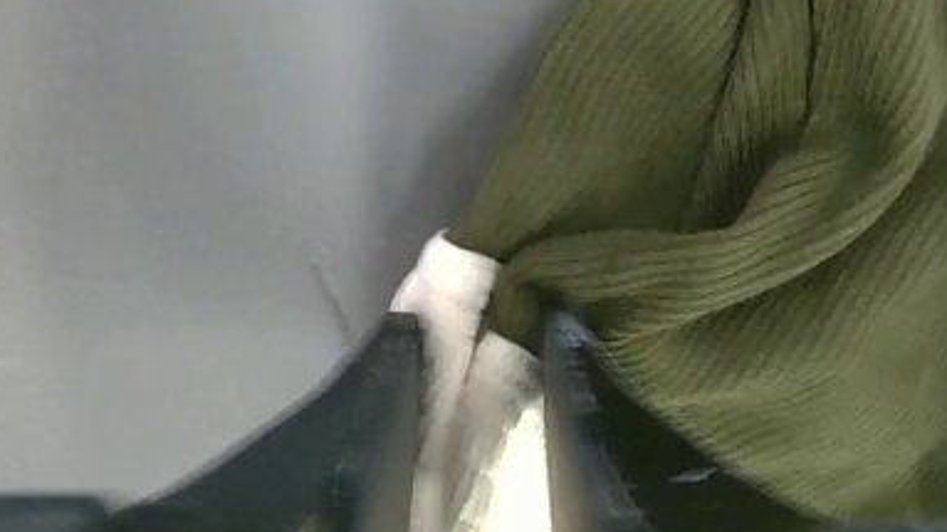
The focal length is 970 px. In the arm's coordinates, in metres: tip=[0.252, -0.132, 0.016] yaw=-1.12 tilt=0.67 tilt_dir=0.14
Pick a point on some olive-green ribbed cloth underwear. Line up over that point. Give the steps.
Olive-green ribbed cloth underwear: pixel (874, 159)
Going straight down, the gripper lands at: (478, 336)
Gap right in the image: about 0.048 m
Gap up in the image: about 0.030 m
Image right, in the arm's axes = (cos(yaw), sin(yaw)) = (cos(-1.12), sin(-1.12)) = (0.436, -0.900)
Image up, in the arm's axes = (-sin(yaw), cos(yaw)) = (0.900, 0.436)
Move = gap right * image right + gap up * image up = 0.048 * (0.436, -0.900) + 0.030 * (0.900, 0.436) = (0.048, -0.030) m
New position = tip + move = (0.252, -0.132) + (0.048, -0.030) = (0.300, -0.162) m
Length of the move = sqrt(0.048^2 + (-0.030)^2) = 0.057 m
Lined up to begin with (within 0.02 m)? 0.057 >= 0.02, so no
